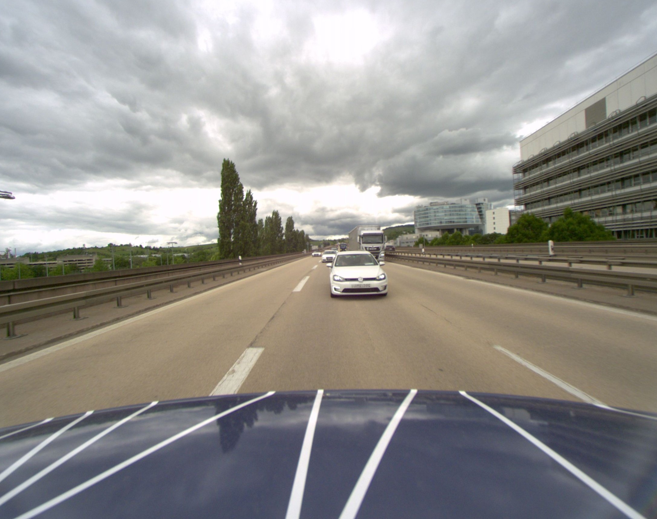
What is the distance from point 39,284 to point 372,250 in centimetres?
2555

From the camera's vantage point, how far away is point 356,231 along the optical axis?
31930 mm

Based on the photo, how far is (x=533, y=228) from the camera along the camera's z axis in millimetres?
42897

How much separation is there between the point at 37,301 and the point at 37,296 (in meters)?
0.14

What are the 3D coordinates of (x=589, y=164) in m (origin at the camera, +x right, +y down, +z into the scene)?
(48.55, -17.82, 52.63)

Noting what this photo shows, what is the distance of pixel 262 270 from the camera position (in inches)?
892

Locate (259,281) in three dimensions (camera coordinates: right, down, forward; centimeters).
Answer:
(-387, 120, 1519)

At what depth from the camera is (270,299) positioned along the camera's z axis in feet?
31.2

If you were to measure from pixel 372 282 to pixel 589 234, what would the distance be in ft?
126

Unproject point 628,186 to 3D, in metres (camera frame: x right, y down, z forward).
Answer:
(48.92, -11.93, 46.43)

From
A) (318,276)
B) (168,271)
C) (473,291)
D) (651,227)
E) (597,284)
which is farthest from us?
(651,227)

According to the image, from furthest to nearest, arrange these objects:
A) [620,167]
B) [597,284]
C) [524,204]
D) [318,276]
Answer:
1. [524,204]
2. [620,167]
3. [318,276]
4. [597,284]

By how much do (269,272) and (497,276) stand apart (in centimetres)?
1463

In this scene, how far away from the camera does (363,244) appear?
29.3 m

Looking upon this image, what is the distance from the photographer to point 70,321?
6264mm

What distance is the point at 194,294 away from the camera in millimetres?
10523

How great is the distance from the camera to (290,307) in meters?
8.11

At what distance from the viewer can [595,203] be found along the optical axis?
5073 centimetres

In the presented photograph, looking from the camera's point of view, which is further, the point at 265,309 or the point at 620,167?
the point at 620,167

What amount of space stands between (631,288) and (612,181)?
60533 mm

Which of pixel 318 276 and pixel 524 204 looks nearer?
pixel 318 276

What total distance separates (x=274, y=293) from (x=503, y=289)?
8588 mm

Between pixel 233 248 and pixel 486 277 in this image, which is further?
pixel 233 248
